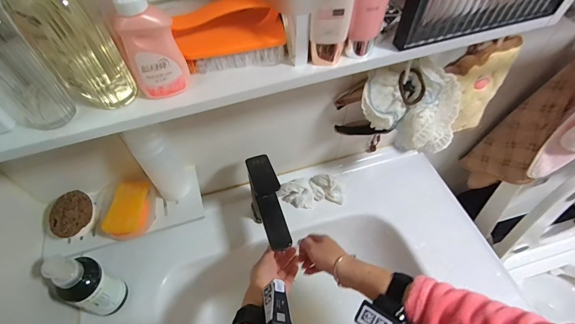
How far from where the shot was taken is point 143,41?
11.29 inches

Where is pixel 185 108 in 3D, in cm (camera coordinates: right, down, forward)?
(-11.8, -6.1, 35.4)

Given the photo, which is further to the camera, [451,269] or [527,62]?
[527,62]

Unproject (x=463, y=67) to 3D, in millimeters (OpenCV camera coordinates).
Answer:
(303, -165, 587)

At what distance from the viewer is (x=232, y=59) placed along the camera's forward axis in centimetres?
36.3

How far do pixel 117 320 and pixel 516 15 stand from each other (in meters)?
0.749

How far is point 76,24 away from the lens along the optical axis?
0.284 meters

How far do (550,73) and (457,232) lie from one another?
1.505 feet

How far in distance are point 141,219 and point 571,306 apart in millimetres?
1335

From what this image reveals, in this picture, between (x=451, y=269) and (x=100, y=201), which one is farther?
(x=451, y=269)

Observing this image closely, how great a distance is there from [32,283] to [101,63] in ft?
1.311

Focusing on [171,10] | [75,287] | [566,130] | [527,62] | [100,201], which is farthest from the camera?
[527,62]

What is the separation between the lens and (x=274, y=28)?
14.14 inches

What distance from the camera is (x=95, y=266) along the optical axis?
49.2 cm

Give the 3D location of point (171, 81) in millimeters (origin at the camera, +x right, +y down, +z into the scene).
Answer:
(-125, -86, 328)

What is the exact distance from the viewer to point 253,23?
0.357m

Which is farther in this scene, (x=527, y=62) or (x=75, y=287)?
(x=527, y=62)

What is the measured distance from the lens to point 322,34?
338mm

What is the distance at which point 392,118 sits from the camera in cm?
52.8

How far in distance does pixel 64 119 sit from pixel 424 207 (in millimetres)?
681

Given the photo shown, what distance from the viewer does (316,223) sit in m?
0.714

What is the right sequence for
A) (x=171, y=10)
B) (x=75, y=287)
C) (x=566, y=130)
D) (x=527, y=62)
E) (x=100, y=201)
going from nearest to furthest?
1. (x=171, y=10)
2. (x=75, y=287)
3. (x=100, y=201)
4. (x=566, y=130)
5. (x=527, y=62)

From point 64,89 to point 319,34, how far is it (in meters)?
0.278
